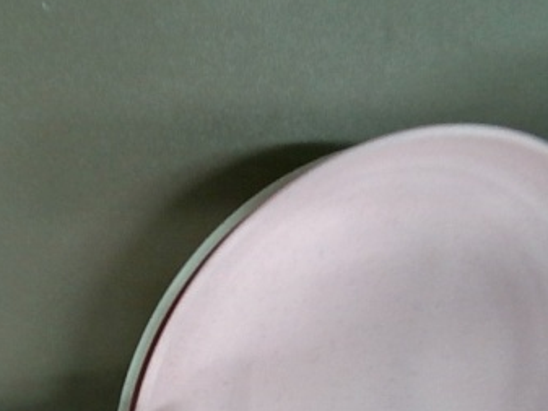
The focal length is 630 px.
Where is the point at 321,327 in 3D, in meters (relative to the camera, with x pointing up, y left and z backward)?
(-0.040, -0.015, -0.206)

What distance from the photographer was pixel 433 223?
0.696ft

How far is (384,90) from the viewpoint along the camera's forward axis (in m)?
0.223

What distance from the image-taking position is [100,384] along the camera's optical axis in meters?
0.196

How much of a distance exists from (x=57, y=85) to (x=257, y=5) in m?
0.066

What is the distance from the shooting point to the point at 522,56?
0.794 ft

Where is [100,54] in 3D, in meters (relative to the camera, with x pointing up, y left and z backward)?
(0.044, 0.051, -0.185)

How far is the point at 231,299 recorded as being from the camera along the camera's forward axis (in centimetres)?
19.0

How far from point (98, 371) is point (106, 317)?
18mm

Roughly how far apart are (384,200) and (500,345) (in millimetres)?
79

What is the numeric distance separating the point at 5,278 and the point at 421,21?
161 millimetres

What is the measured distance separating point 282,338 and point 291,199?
0.047 m

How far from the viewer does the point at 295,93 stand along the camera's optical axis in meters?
0.210

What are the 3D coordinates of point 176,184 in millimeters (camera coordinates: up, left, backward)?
(6, 31, -198)

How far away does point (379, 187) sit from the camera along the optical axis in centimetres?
20.0

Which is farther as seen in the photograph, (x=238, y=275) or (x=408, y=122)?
(x=408, y=122)

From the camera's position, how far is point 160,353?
0.167 metres

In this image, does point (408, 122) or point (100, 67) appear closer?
point (100, 67)

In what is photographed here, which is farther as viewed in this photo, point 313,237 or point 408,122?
point 408,122

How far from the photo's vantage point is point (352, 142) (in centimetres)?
22.0

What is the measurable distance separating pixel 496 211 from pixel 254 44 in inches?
3.79
